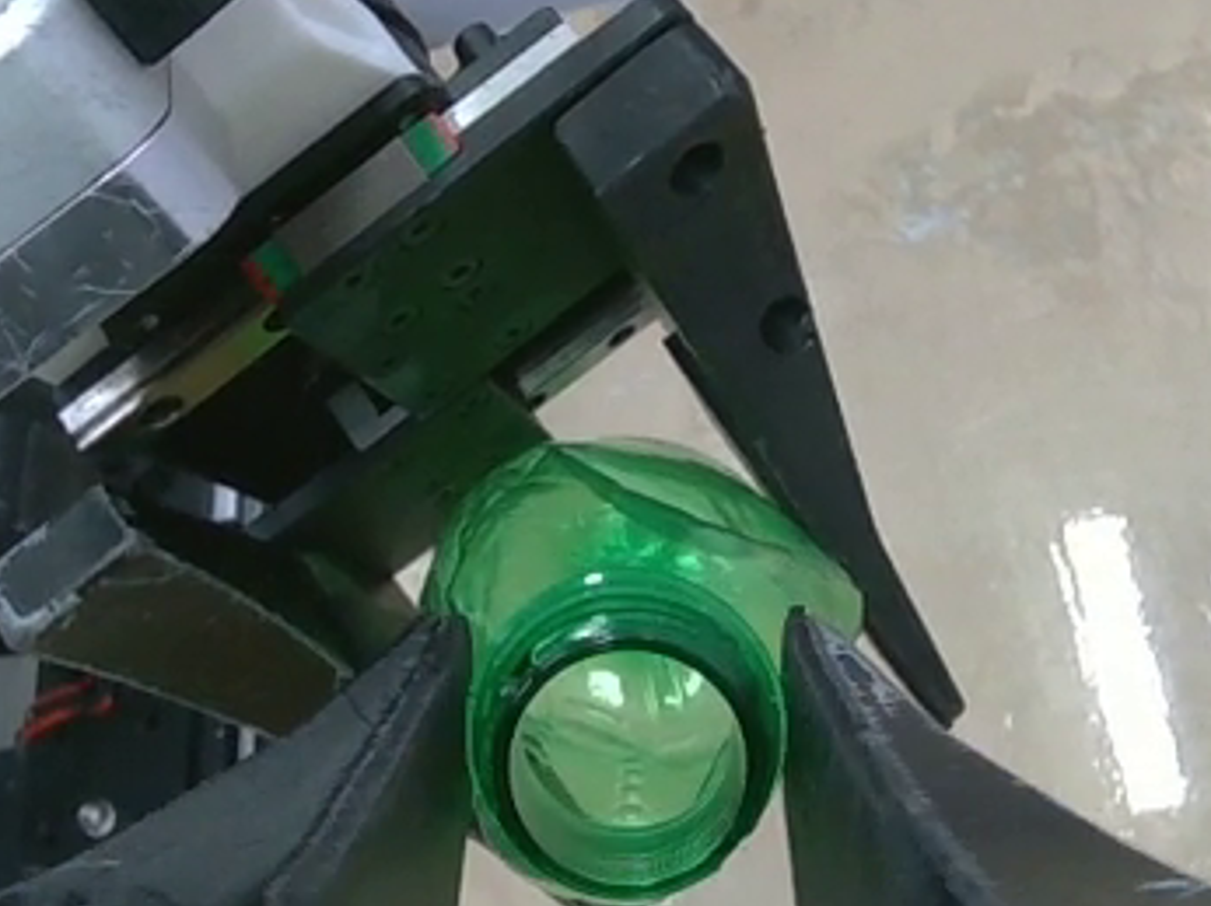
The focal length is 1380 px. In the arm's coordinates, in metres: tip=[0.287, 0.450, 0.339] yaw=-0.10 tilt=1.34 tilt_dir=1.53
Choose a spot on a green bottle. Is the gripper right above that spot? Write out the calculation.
Green bottle: pixel (624, 582)
Spot straight below the gripper: (627, 644)
Error right in the image ≈ 0.001 m
Error up in the image ≈ 0.005 m
Image right, in the arm's axes = (cos(yaw), sin(yaw)) = (cos(-0.10), sin(-0.10)) = (0.995, -0.100)
Image up, in the arm's axes = (-sin(yaw), cos(yaw)) = (0.100, 0.995)
Move = error right × image right + error up × image up = 0.001 × (0.995, -0.100) + 0.005 × (0.100, 0.995) = (0.001, 0.005) m
Goal = tip + move = (0.287, 0.450) + (0.001, 0.005) = (0.288, 0.455) m
Length of the move = √(0.001² + 0.005²) = 0.005 m
Lined up (within 0.02 m)? 0.005 < 0.02, so yes
